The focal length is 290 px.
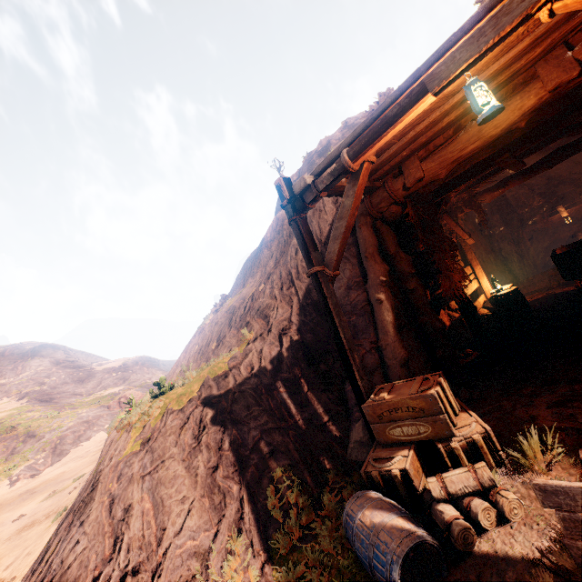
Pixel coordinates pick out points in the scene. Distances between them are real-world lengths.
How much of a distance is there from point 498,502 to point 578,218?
22517mm

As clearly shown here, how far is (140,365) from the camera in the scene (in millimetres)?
60875

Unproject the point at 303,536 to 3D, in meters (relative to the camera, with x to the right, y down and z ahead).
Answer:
(0.17, 3.36, 3.98)

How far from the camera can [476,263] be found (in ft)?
30.8

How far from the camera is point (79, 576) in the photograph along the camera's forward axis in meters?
3.79

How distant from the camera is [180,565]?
12.4 ft

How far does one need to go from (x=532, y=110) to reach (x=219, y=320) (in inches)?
422

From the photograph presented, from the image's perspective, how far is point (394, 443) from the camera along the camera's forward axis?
4176 millimetres

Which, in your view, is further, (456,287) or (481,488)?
(456,287)

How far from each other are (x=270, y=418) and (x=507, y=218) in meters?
17.5

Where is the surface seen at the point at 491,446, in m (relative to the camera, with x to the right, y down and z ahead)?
(2.46, 1.90, 3.57)

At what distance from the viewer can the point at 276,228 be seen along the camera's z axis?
12.9 m

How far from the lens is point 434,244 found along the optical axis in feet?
24.1

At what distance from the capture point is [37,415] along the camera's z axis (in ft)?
115

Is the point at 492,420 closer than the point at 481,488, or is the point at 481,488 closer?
the point at 481,488

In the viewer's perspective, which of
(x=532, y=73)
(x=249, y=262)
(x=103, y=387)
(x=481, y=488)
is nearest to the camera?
(x=481, y=488)

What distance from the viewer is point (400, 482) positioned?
3.57m

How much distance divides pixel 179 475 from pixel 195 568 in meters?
1.27

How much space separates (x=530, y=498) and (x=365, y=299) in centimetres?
361

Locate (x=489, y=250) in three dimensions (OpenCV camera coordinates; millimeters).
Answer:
(8482, -1727, 12422)

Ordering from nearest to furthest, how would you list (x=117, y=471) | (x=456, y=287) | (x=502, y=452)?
(x=502, y=452)
(x=117, y=471)
(x=456, y=287)

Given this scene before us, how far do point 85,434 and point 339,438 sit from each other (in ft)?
116

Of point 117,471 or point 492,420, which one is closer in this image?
point 492,420
